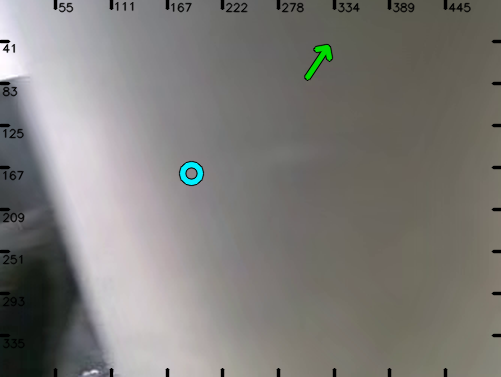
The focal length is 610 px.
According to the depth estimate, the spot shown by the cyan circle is 0.05 m from the camera.
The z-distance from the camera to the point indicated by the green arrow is 0.04 m.
